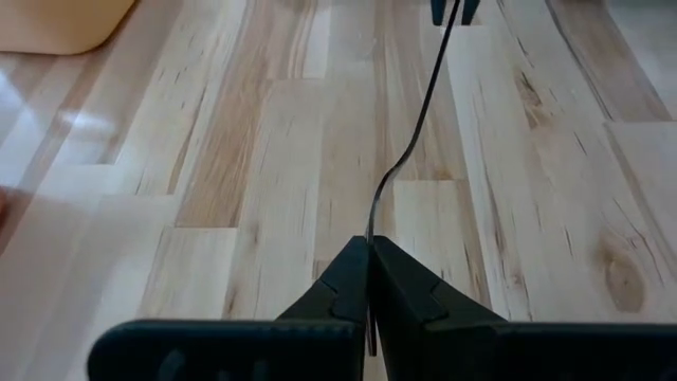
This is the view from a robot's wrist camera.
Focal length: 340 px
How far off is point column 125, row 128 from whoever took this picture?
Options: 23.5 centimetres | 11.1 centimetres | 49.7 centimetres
23.5 centimetres

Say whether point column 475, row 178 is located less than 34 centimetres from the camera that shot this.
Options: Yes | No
Yes

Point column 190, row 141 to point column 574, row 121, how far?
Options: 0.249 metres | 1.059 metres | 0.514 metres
0.249 metres

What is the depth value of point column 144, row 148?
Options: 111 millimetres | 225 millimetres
225 millimetres

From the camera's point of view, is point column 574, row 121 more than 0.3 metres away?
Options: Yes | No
No

